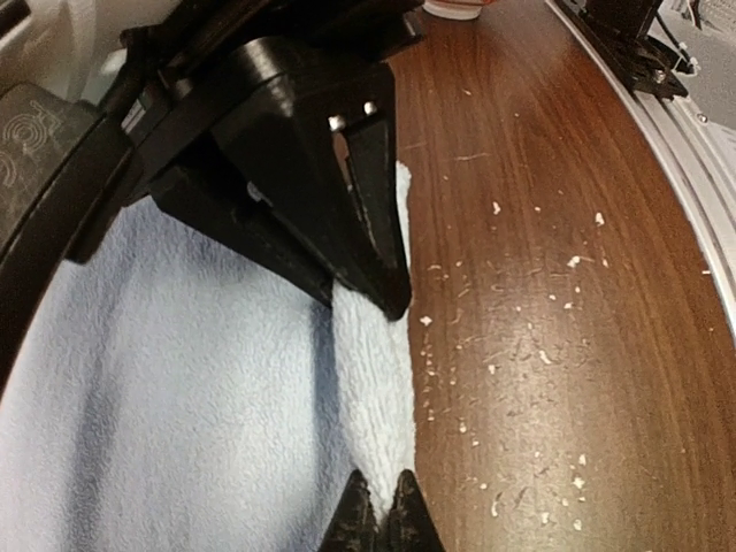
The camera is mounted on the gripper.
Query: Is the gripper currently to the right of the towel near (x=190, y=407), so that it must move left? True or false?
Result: True
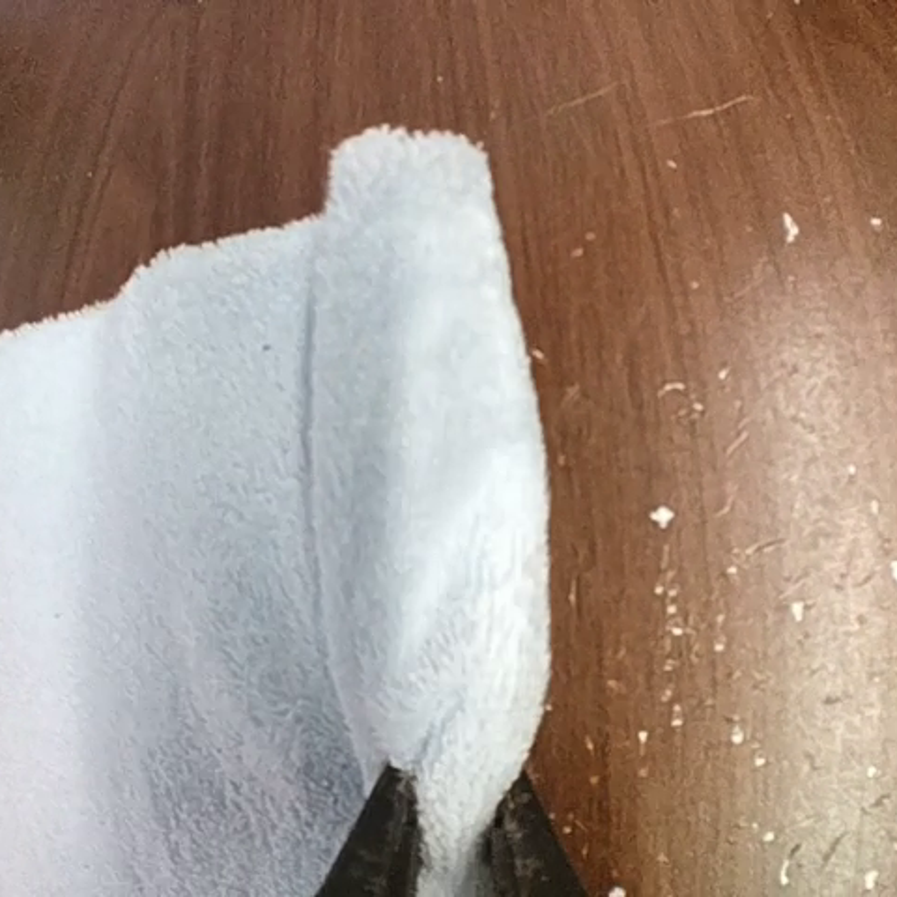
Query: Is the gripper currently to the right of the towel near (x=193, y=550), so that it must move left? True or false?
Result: True
